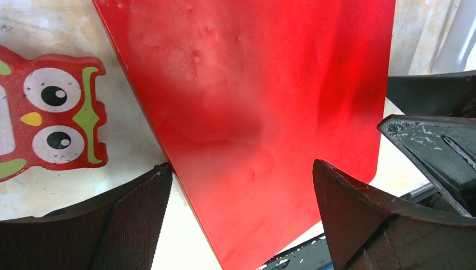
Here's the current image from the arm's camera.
Input: Quick one: left or right to line the gripper up with the small red owl-patterned packet located at (53, 115)?
Output: left
Input: The location of the small red owl-patterned packet located at (53, 115): how do I move the lid located at (252, 101) there, using the camera's left/right, up/down and forward/back?
Output: left 3.3 in, down 0.5 in, back 2.3 in
